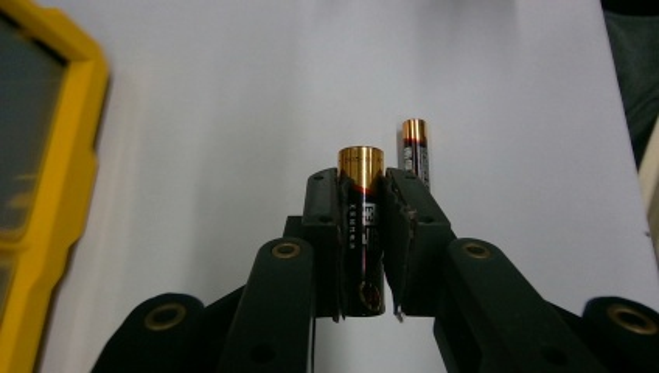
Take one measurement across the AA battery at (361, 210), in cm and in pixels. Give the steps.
Actual size ≈ 4.8 cm
Endpoints: (361, 146), (361, 316)
Size in pixels = 316 - 146 = 170 px
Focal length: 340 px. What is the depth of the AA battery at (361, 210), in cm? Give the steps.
Distance = focal length * actual size / size in pixels = 340 * 4.8 / 170 = 9.6 cm
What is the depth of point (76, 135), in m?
0.20
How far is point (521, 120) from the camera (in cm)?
20.6
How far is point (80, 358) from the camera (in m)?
0.19
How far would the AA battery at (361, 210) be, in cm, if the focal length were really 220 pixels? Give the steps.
Distance = focal length * actual size / size in pixels = 220 * 4.8 / 170 = 6.2 cm
